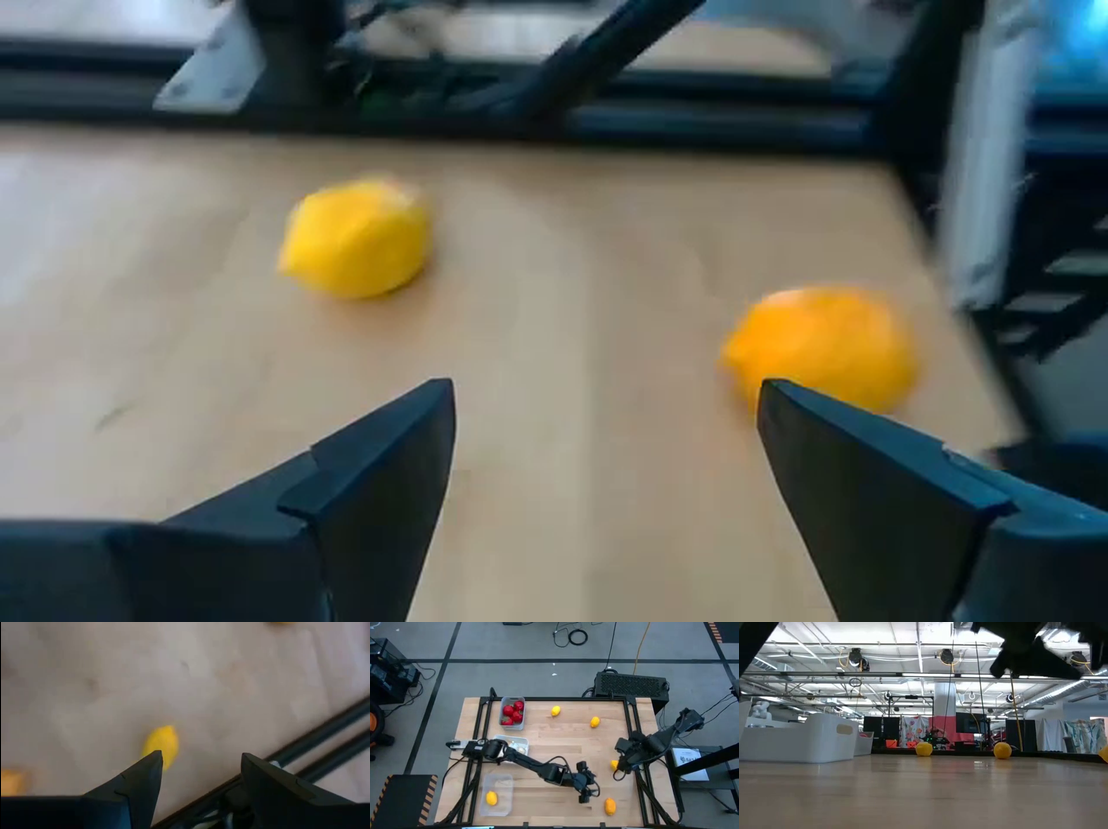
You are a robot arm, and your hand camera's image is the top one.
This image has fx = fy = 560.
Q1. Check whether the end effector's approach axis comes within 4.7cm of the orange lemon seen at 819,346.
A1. no

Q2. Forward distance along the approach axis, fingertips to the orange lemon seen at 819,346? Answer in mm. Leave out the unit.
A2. 99

